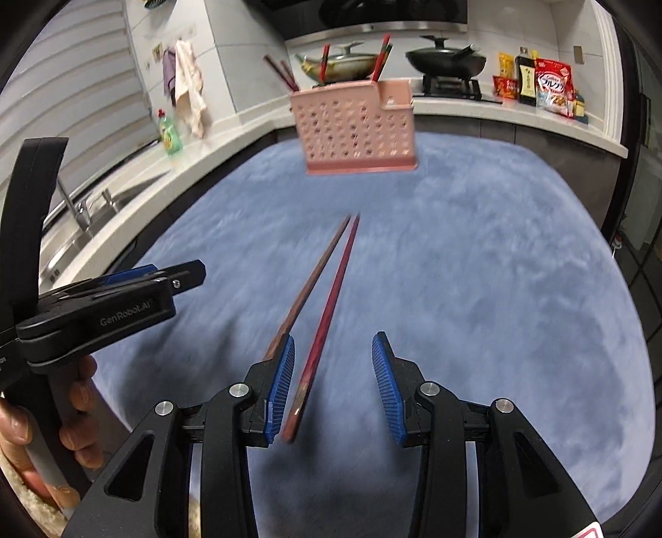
Operator: Looking at this photo, would you say the wok seen at <343, 62> is nearer to the camera than the pink perforated utensil holder seen at <355, 128>?
Robot: No
Operator: Can you measure the wok seen at <343, 62> to the pink perforated utensil holder seen at <355, 128>? (Unit: inches) Round it.
Robot: roughly 26 inches
Operator: Now find how far the blue mat seen at <475, 269> is from pixel <312, 366>. (Unit: inches) Round it.
Robot: Estimated: 6 inches.
Operator: The blue mat seen at <475, 269> — depth? (Unit: inches) Round it.
Robot: Its depth is about 8 inches.
